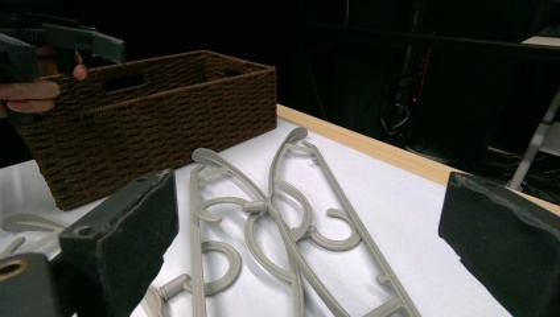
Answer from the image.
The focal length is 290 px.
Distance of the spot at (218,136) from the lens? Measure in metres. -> 0.481 metres
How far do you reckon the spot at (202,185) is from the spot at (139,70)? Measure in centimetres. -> 34.9 centimetres
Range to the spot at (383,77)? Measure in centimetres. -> 134.3 centimetres
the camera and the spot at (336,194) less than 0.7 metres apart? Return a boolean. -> true
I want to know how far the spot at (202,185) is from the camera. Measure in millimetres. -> 406 millimetres
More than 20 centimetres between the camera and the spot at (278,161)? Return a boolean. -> true
